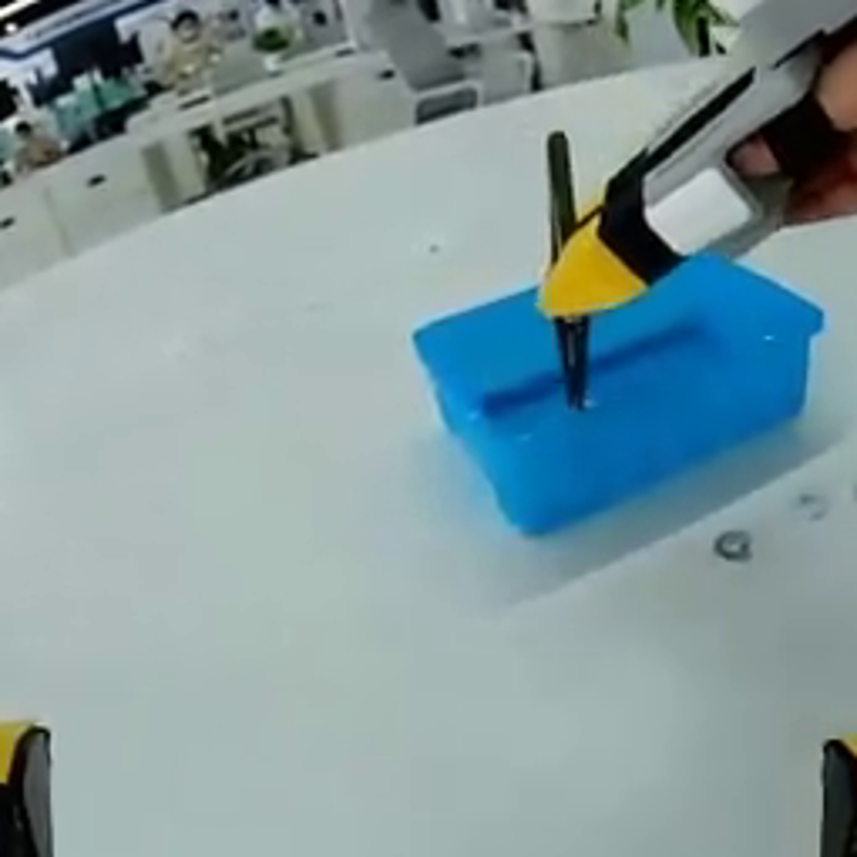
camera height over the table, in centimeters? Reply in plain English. The camera is at 21.8 cm.
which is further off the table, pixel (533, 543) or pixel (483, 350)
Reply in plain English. Pixel (483, 350) is higher.
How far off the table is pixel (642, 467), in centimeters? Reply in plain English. It's 1.5 cm up.
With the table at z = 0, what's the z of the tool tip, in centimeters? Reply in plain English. The drop is 10.8 cm.
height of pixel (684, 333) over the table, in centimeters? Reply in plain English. It's 0.0 cm up.
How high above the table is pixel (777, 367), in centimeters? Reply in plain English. Its height is 3.5 cm.
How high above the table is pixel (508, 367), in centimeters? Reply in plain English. It's 2.0 cm up.
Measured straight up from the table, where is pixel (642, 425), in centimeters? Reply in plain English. It's 3.8 cm up.
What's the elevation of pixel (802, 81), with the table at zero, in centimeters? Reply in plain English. It's 17.8 cm up.
